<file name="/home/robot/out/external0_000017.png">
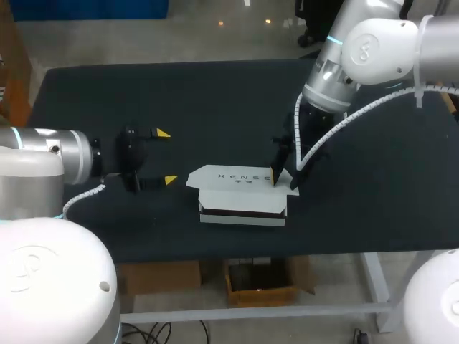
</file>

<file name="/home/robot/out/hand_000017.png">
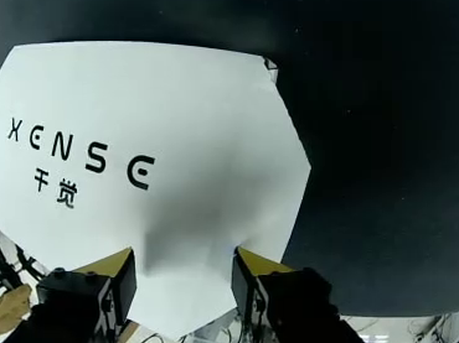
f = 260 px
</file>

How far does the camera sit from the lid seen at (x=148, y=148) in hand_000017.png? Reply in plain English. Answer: Roughly 0.115m from the viewpoint.
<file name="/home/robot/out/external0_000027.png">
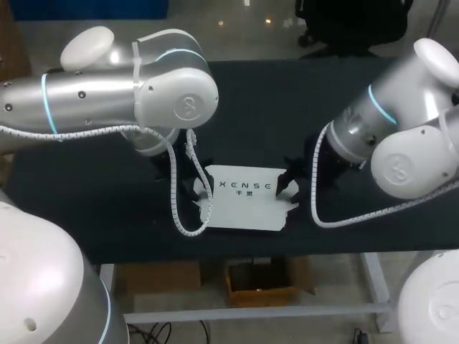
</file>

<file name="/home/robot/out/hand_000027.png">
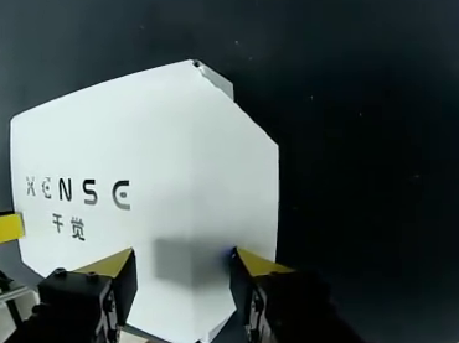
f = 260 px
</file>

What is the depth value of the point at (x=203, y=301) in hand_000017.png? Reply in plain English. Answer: Somewhere near 0.118m.
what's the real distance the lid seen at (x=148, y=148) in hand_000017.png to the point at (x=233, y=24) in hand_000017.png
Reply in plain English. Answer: Roughly 0.088m.
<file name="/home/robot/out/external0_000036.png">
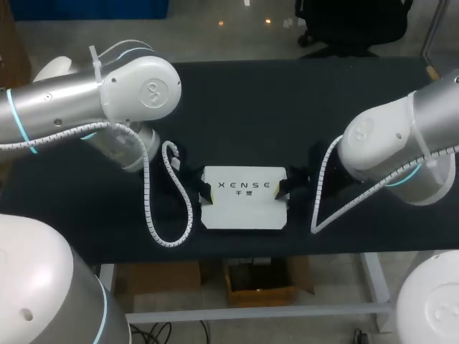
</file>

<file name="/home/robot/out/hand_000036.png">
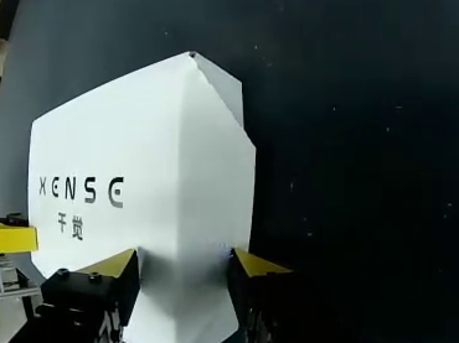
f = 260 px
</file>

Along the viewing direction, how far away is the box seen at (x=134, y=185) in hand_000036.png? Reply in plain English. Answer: The depth is 0.110m.
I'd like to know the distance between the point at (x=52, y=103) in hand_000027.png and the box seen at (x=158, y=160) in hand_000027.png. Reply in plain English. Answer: About 0.103m.
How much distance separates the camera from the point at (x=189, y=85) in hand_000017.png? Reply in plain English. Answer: 0.112m from the camera.
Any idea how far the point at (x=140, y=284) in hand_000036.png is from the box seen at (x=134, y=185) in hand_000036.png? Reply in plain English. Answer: 0.046m
